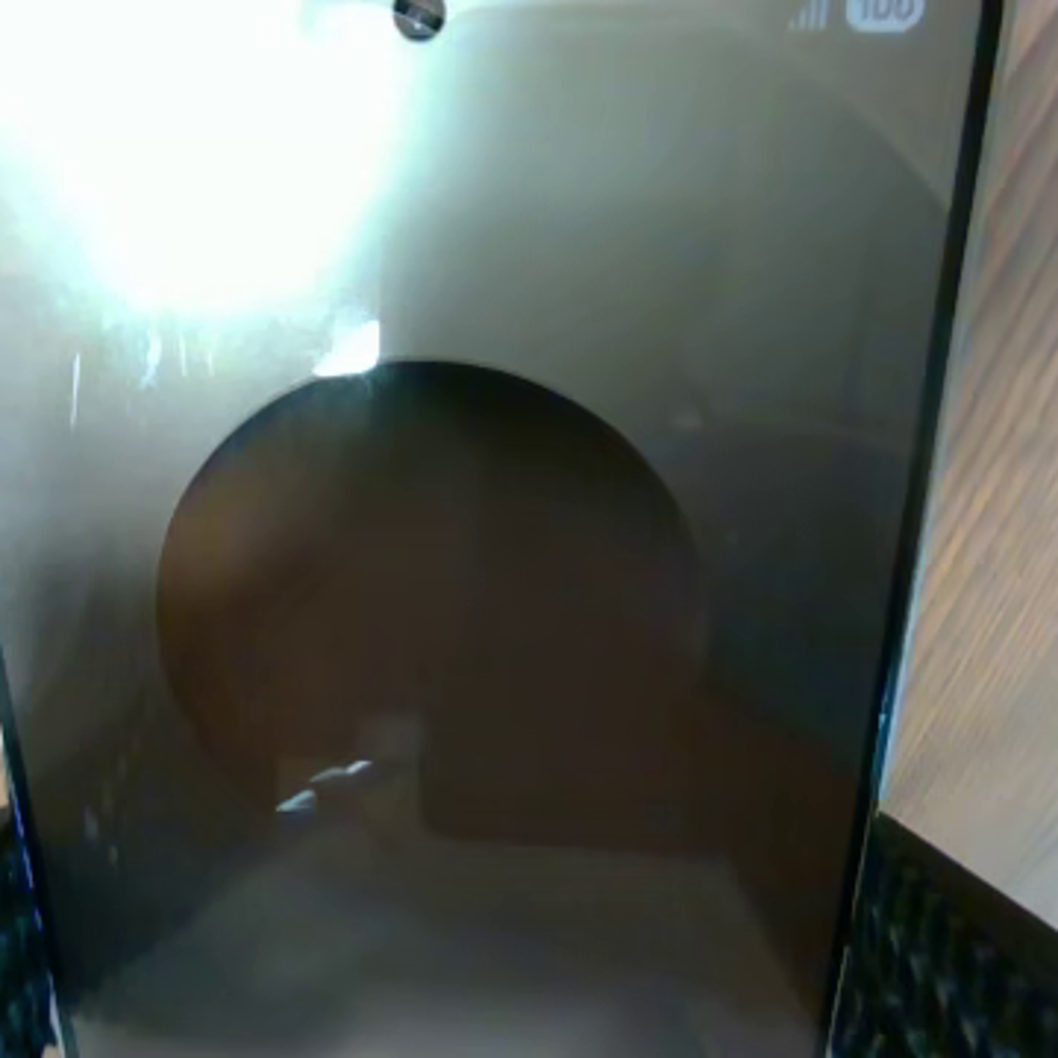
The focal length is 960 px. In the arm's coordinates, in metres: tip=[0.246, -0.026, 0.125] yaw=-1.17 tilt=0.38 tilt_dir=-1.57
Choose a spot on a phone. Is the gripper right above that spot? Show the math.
Phone: pixel (439, 292)
Spot straight below the gripper: (453, 869)
Error right in the picture ≈ 0.004 m
Error up in the picture ≈ 0.054 m
Picture right, in the arm's axes = (cos(yaw), sin(yaw)) = (cos(-1.17), sin(-1.17)) = (0.390, -0.921)
Picture up, in the arm's axes = (-sin(yaw), cos(yaw)) = (0.921, 0.390)
Move = error right · picture right + error up · picture up = 0.004 · (0.390, -0.921) + 0.054 · (0.921, 0.390) = (0.051, 0.017) m
Target = tip + move = (0.246, -0.026) + (0.051, 0.017) = (0.297, -0.009) m
Distance to move = √(0.051² + 0.017²) = 0.054 m
Lined up (within 0.02 m)? 0.054 ≥ 0.02, so no
